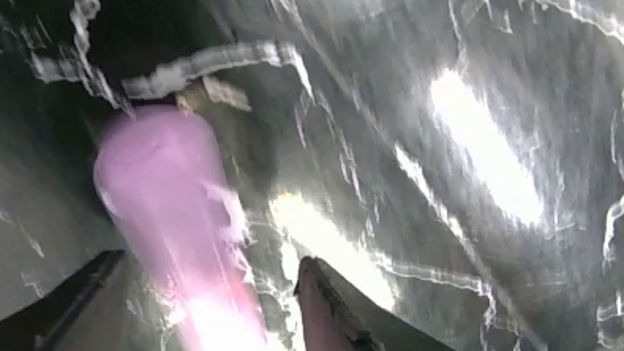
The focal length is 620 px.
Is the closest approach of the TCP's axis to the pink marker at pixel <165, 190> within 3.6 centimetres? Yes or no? yes
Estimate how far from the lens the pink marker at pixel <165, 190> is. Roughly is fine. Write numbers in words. fourteen centimetres
